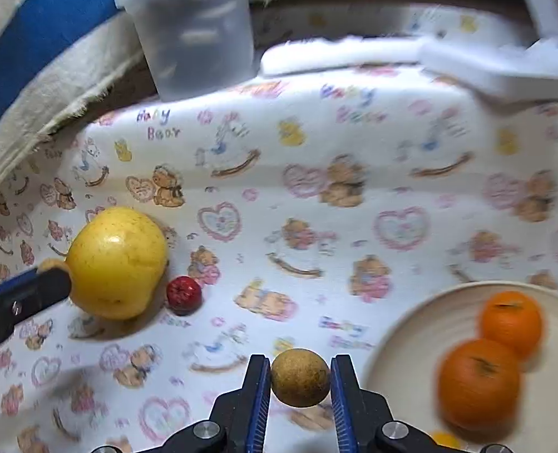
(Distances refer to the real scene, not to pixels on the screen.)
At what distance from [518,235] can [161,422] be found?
264mm

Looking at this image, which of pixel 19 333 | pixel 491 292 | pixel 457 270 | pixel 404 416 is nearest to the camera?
pixel 404 416

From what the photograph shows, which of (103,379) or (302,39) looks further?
(302,39)

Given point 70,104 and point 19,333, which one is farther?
point 19,333

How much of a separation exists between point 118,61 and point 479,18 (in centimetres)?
29.7

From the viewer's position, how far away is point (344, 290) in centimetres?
23.9

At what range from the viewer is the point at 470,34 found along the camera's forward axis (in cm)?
22.6

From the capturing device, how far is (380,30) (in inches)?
9.87

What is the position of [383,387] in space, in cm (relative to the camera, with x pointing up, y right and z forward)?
(-8.6, 5.6, 16.2)

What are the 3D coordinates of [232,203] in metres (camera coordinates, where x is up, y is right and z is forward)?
(0.017, -0.034, 0.249)

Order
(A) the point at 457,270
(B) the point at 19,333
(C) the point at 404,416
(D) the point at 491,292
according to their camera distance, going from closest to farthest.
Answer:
(C) the point at 404,416
(D) the point at 491,292
(A) the point at 457,270
(B) the point at 19,333

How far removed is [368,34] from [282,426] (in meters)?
0.302

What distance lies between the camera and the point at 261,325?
231mm

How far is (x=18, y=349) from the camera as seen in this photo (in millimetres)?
241

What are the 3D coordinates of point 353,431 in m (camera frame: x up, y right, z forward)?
(-0.051, 0.018, 0.072)

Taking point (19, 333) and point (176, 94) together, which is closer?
point (176, 94)

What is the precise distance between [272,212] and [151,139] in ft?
0.341

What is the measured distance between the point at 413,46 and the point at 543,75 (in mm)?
95

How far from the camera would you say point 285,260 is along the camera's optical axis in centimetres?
25.3

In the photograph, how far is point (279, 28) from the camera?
277 millimetres

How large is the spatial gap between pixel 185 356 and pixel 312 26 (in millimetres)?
289

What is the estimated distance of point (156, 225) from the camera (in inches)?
10.97

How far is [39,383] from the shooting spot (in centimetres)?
20.7
